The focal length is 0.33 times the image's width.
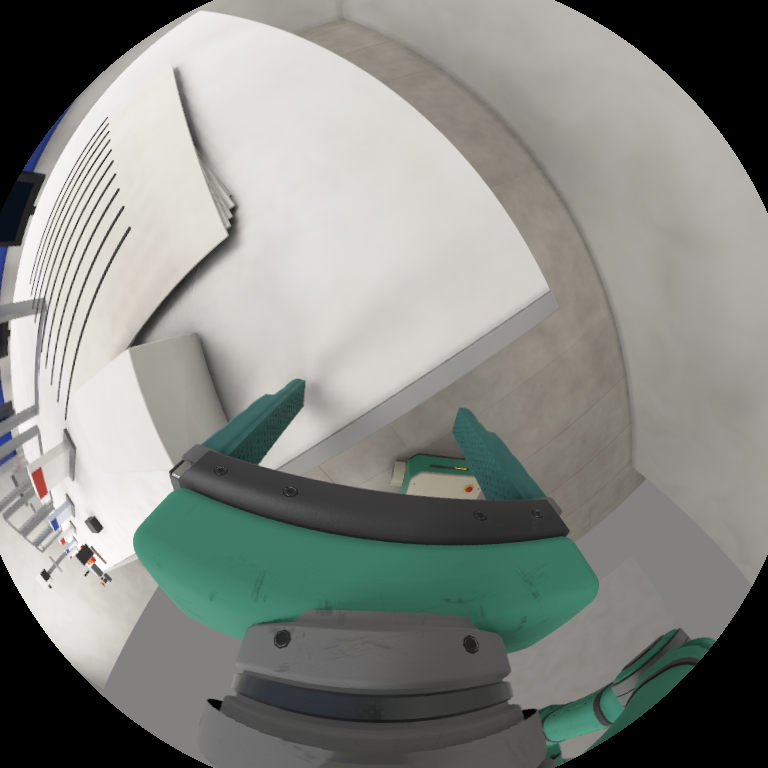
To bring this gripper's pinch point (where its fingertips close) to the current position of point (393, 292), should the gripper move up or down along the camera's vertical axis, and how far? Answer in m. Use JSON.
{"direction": "up", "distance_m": 0.093}

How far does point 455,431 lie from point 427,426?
3.342 ft

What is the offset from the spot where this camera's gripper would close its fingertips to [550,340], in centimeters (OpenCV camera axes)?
(84.3, -23.9, 86.8)

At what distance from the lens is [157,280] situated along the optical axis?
6.61 inches

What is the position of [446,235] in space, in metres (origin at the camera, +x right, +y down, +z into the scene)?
(0.052, -0.123, 0.180)

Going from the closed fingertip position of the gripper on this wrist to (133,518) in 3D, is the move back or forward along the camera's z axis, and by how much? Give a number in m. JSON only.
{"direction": "forward", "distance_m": 0.093}

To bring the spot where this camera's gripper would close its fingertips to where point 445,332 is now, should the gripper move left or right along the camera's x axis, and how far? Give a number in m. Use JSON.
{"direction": "right", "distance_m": 0.054}

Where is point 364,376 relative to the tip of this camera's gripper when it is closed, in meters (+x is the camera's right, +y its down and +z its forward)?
(-0.014, -0.026, 0.007)

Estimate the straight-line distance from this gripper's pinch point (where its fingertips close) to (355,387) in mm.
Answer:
29

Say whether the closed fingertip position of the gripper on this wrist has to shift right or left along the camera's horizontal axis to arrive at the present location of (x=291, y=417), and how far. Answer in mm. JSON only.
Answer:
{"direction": "left", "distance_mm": 64}

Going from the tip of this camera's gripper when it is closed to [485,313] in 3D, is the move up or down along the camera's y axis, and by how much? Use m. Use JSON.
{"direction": "up", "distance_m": 0.080}

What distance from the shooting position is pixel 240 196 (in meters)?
0.163

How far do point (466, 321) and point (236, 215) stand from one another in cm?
23.2

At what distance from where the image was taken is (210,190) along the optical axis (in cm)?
14.8

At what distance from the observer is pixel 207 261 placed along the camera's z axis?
0.180 metres

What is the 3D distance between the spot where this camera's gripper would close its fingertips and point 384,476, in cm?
117.3

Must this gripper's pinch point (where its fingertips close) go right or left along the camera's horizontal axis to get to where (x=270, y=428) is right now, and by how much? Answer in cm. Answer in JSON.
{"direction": "left", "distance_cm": 6.3}

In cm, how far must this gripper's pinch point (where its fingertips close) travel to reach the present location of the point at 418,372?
4.4

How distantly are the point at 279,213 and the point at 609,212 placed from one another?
1.368 m

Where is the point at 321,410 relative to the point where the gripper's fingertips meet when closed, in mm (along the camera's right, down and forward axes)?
(-54, 5, 16)
